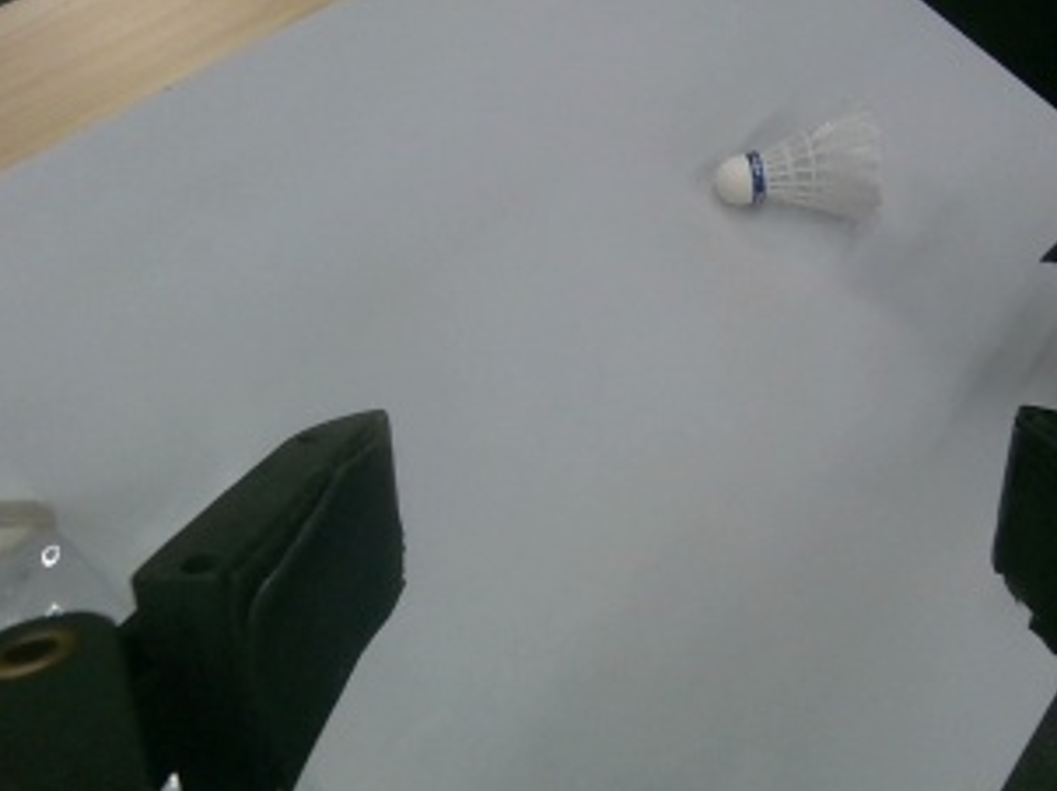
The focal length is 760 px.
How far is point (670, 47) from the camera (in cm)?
43.6
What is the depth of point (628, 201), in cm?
39.3
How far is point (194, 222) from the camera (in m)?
0.339
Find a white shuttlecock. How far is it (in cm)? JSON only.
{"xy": [817, 169], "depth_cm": 38.0}
